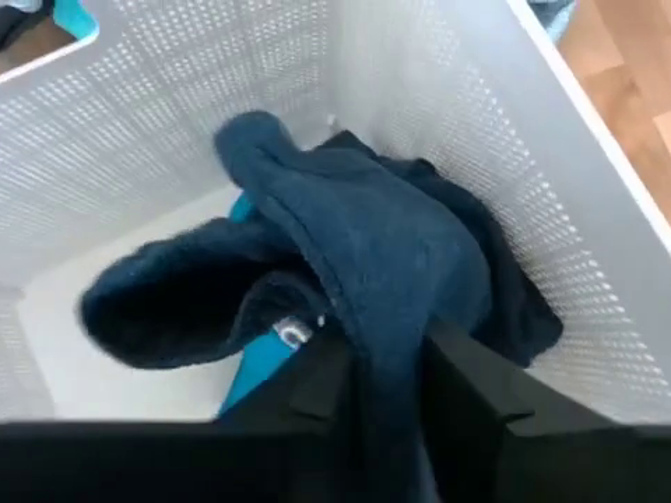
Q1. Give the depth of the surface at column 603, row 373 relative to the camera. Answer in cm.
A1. 15.6

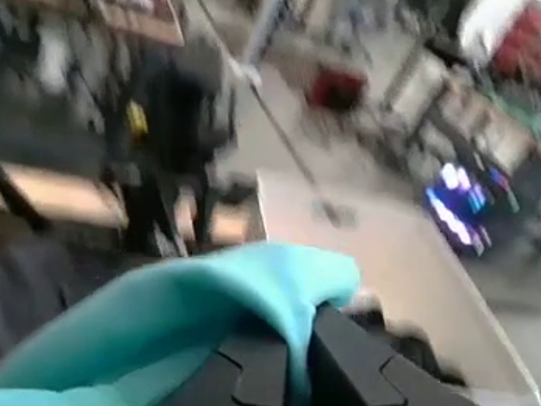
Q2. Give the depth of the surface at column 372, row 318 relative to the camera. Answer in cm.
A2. 62.8

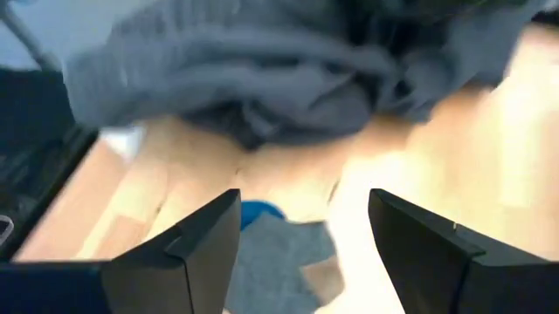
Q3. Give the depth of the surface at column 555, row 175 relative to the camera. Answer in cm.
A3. 26.7

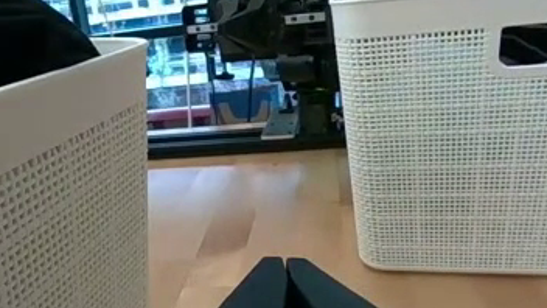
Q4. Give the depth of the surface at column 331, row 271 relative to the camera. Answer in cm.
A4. 43.8

